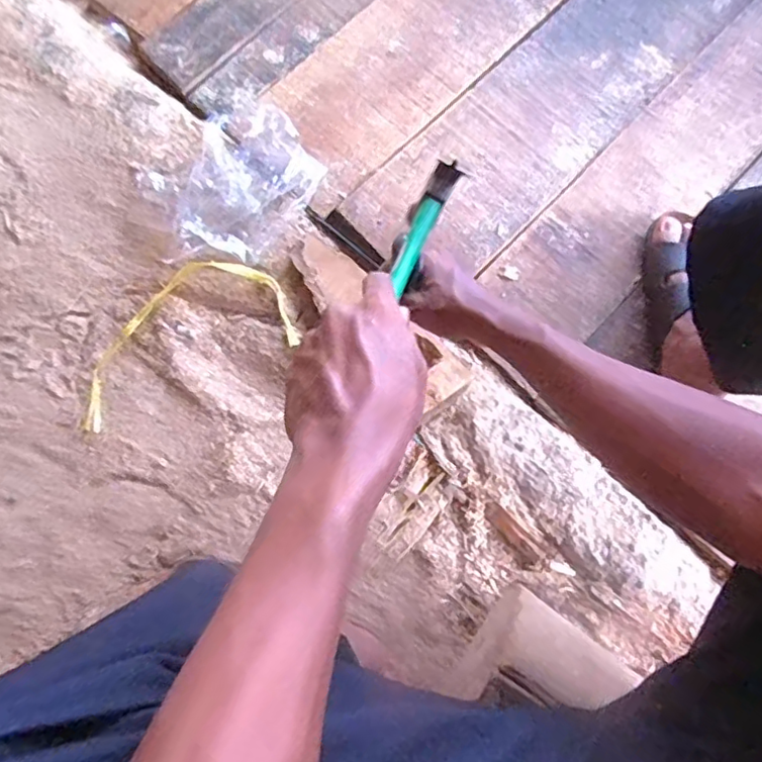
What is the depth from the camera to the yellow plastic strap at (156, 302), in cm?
73.1
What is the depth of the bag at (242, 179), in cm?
75.5
